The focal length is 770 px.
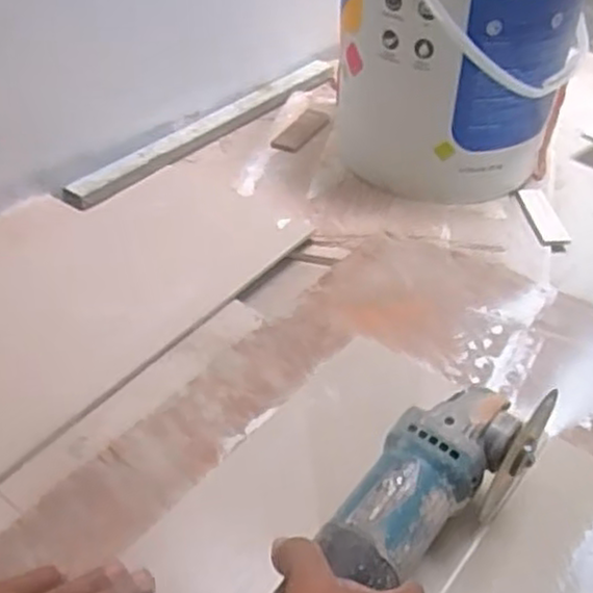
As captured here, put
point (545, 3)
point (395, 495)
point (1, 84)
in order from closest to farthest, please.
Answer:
point (395, 495)
point (545, 3)
point (1, 84)

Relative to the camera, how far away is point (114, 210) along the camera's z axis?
2.982ft

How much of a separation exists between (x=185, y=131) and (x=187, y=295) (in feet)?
1.142

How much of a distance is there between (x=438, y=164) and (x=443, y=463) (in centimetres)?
47.6

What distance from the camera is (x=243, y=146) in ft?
3.402

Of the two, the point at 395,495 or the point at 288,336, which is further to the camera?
the point at 288,336

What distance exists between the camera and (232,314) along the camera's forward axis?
0.762 m

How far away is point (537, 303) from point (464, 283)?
7.4cm

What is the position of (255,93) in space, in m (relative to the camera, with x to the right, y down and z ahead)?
(-0.059, -0.294, 1.119)

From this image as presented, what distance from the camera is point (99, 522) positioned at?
569mm

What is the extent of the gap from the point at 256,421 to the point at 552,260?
1.348 ft

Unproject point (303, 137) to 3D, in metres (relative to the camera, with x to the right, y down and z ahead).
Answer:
(0.009, -0.212, 1.030)

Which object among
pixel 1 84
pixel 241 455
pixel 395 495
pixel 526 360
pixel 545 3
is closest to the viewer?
pixel 395 495

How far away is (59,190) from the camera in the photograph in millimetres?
927

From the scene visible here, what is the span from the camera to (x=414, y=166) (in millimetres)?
885

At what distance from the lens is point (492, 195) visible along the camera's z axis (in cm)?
90.5

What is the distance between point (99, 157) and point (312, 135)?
10.92 inches

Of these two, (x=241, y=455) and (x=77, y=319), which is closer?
(x=241, y=455)

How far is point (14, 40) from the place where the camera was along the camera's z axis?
2.647 ft

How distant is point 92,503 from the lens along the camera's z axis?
586mm

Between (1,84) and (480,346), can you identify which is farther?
(1,84)

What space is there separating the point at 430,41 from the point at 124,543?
0.551 m

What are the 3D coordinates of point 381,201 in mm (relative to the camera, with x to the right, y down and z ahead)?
(101, -113, 912)
